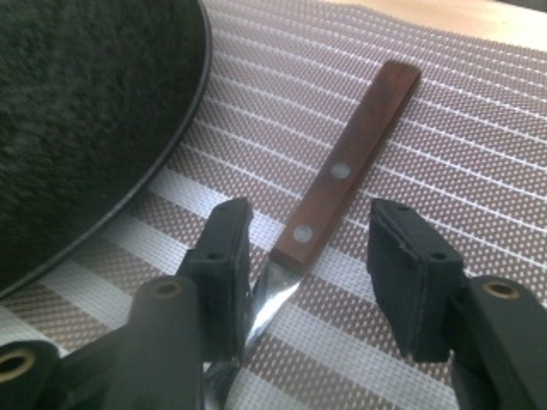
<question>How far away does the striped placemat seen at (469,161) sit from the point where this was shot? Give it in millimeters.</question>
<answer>135 millimeters.</answer>
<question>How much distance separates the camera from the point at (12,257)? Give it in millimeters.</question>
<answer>107 millimeters.</answer>
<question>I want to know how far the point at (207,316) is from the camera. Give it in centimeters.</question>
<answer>7.3 centimeters.</answer>
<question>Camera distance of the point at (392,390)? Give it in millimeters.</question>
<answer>100 millimeters.</answer>
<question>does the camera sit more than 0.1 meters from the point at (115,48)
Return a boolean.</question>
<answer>True</answer>
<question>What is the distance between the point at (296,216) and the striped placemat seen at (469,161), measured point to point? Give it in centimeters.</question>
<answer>6.9 centimeters.</answer>
